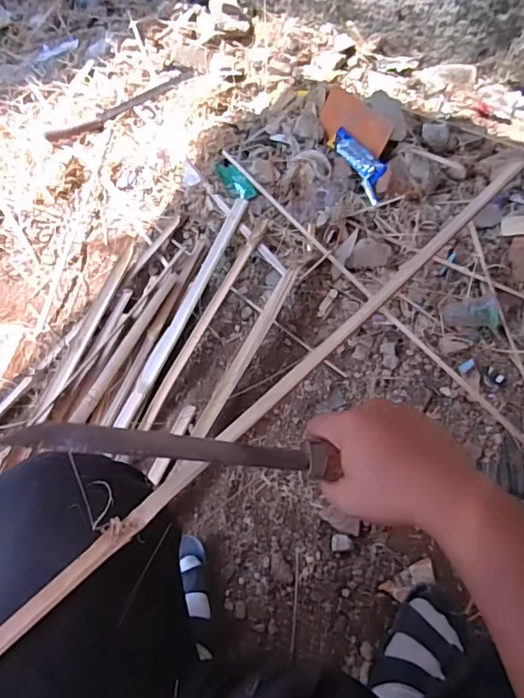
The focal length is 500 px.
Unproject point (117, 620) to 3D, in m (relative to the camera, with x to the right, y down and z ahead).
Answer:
(-0.110, 0.206, 0.379)

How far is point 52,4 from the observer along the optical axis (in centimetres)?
153.0

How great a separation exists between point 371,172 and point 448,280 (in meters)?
0.272

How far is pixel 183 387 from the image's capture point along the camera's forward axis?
2.969ft

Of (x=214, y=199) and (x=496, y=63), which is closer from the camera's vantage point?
(x=214, y=199)

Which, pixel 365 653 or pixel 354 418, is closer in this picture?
pixel 354 418

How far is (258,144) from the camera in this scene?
3.667ft

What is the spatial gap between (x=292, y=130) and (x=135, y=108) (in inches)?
15.48

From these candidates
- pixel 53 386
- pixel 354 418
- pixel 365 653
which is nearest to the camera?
pixel 354 418

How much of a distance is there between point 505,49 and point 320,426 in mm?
1258

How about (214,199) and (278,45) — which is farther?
(278,45)

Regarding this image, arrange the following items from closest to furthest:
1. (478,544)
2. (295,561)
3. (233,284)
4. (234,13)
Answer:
1. (478,544)
2. (295,561)
3. (233,284)
4. (234,13)

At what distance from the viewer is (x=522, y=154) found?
1141 millimetres

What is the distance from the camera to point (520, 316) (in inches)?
36.21

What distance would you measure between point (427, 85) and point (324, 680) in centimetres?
132.5

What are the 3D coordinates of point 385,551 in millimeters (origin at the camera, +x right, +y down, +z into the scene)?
(187, 307, 758)

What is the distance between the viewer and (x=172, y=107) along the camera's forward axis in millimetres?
1188

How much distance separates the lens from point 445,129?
44.11 inches

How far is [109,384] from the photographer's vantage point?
0.896 meters

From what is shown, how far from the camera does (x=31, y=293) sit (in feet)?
3.476

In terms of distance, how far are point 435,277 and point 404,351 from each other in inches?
6.98

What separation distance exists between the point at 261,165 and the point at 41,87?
634 mm

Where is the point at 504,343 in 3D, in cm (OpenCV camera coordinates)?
(44.9, -1.1, 92.6)
